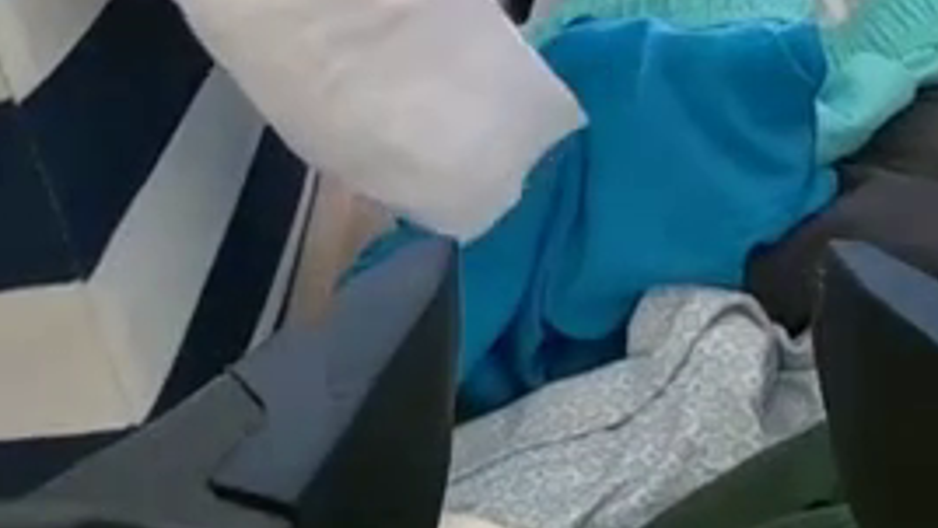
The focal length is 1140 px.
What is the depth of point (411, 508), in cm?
9.4
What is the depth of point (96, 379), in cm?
35.4
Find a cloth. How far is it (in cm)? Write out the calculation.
Position in the image: (600, 449)
Edges: (473, 513), (776, 331)
Span in the image = √((776 - 473)² + (513 - 331)²) = 353 px
True span ≈ 12.6 cm
Distance = focal length · true span / span in the image = 1140 · 12.6 / 353 = 40.7 cm
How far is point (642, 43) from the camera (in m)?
0.439
